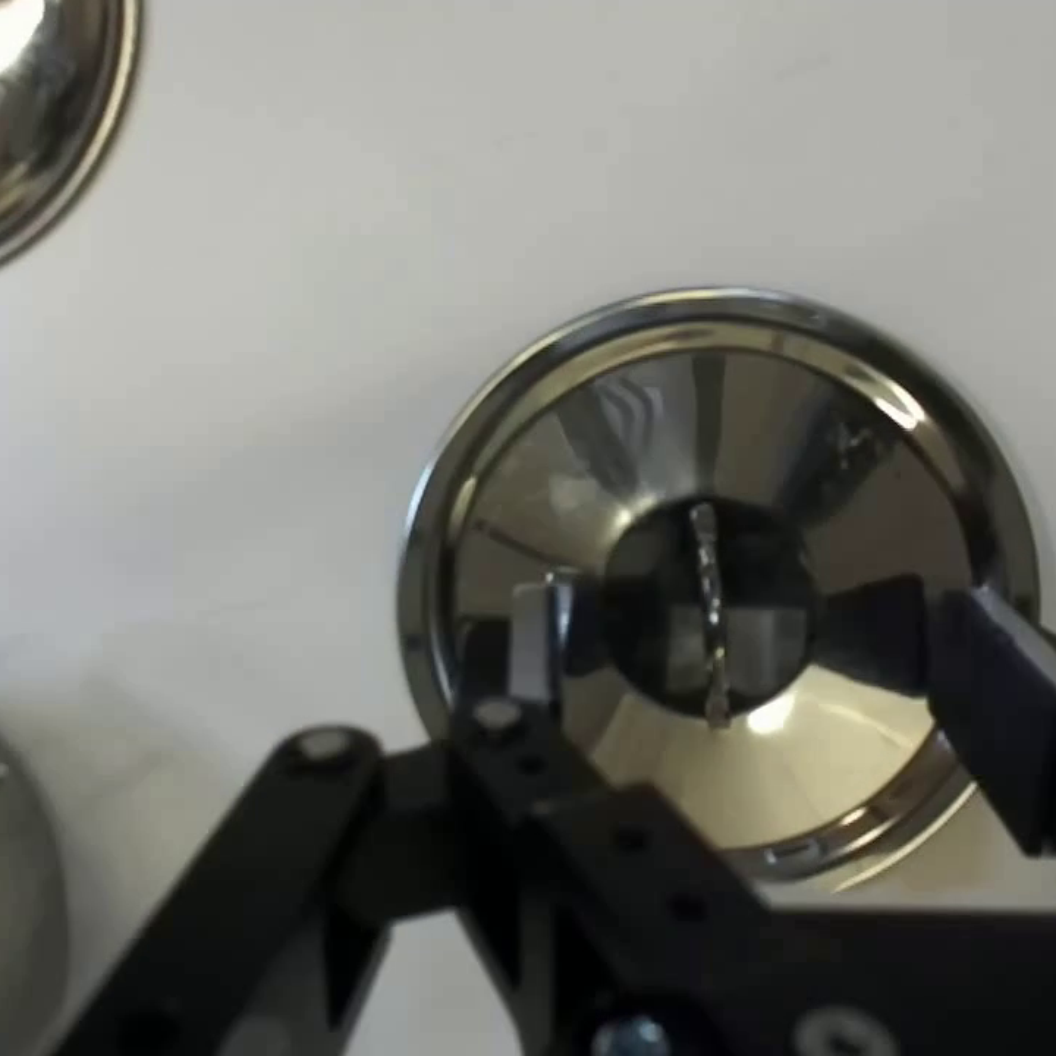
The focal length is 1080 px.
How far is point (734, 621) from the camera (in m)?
0.173
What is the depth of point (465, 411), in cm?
17.5
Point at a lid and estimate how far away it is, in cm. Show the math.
Position in the image: (715, 464)
Edge pixels: (447, 439), (919, 649)
Size in the image = sqrt((919 - 447)^2 + (649 - 439)^2) = 517 px
Real size ≈ 8.3 cm
Distance from the camera = focal length * real size / size in the image = 1080 * 8.3 / 517 = 17.3 cm
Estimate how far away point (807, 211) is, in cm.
16.8
